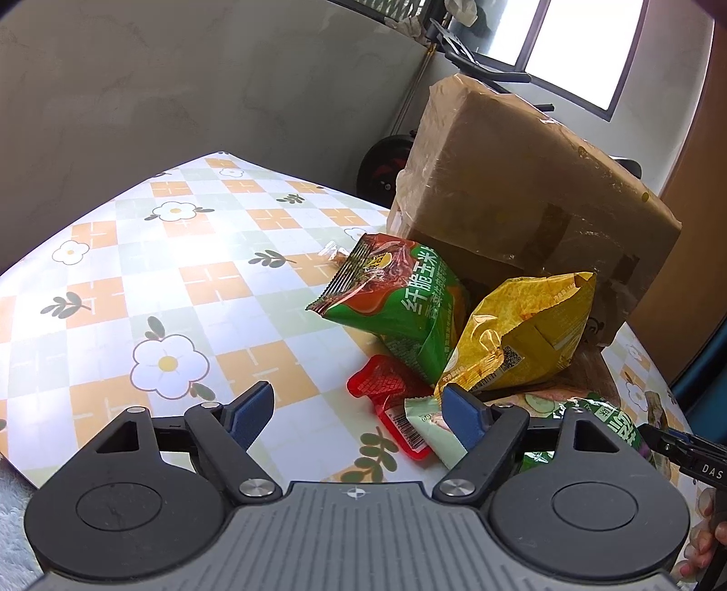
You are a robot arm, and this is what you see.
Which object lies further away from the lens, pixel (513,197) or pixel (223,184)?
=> My answer is pixel (223,184).
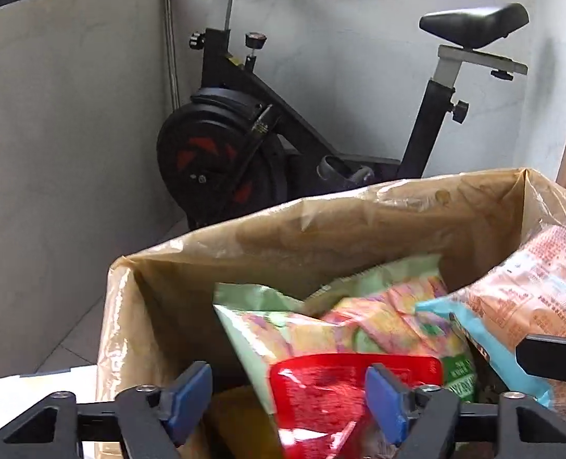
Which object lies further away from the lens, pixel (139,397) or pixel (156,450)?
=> My answer is pixel (139,397).
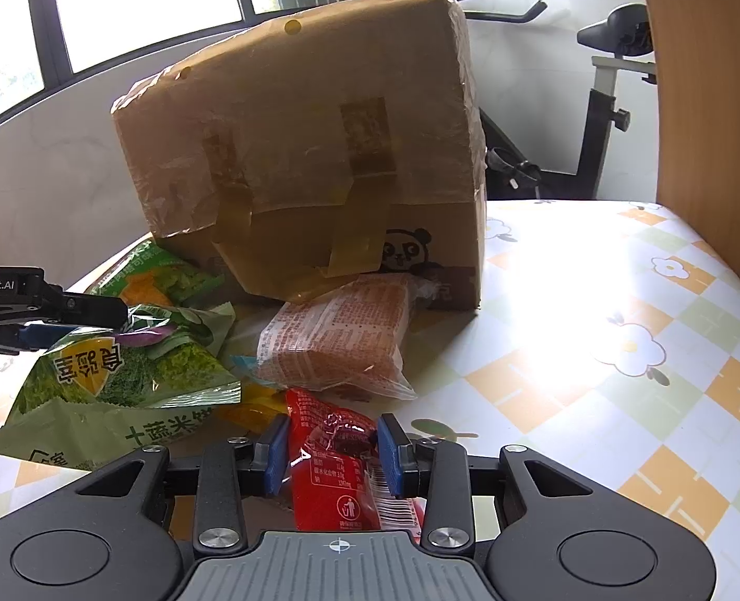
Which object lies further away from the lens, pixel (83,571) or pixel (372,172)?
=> My answer is pixel (372,172).
